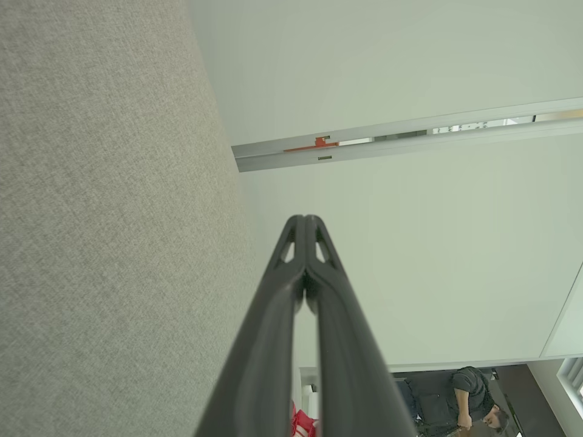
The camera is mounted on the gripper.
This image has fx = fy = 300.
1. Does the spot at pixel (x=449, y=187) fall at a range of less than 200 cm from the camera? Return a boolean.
True
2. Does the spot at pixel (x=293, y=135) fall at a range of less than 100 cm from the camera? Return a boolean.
True
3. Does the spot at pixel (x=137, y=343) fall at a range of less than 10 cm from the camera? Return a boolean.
False
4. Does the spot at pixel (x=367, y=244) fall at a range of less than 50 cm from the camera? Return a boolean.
False
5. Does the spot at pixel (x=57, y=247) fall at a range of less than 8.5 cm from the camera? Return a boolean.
False
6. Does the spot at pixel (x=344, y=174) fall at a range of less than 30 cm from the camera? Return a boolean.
False
